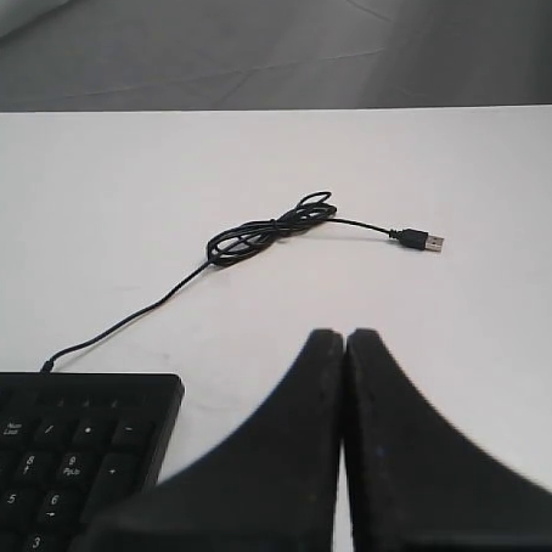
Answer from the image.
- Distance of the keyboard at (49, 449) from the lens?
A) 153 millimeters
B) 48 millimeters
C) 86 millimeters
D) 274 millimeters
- D)
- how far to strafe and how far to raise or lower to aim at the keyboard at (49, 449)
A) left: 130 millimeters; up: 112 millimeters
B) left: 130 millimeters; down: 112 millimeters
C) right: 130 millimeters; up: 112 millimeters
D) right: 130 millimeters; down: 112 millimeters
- B)
